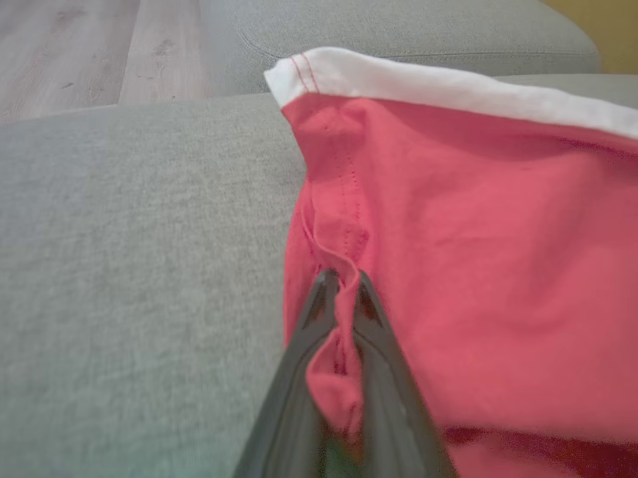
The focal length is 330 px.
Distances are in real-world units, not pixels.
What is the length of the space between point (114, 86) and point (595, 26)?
1143mm

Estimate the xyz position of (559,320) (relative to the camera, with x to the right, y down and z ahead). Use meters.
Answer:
(0.070, 0.024, 0.088)

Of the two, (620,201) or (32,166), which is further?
(32,166)

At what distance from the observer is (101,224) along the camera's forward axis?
0.123 m

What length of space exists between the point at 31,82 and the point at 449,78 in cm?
127.5

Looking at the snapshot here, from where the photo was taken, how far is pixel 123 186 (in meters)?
0.139

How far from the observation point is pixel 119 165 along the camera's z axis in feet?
0.490

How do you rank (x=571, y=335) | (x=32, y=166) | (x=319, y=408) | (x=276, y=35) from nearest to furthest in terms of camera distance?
(x=319, y=408) < (x=571, y=335) < (x=32, y=166) < (x=276, y=35)

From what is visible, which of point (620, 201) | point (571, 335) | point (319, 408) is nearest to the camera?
point (319, 408)

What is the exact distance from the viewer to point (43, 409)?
0.081 m

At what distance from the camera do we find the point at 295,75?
5.06 inches

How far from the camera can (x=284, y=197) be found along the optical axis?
0.134 meters

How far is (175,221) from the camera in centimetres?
12.4

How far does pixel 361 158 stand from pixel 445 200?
0.117ft

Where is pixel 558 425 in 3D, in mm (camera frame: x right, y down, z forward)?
(57, 45, 70)

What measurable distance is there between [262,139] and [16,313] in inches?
4.60

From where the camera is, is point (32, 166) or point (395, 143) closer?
point (395, 143)

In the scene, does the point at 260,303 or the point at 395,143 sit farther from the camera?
the point at 395,143

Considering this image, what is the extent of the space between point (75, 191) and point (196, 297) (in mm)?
80

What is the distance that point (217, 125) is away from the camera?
0.582ft

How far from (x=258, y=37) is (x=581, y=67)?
1.485 feet

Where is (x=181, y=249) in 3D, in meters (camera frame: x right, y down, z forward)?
(-0.047, 0.004, 0.115)

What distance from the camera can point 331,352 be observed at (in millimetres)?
73
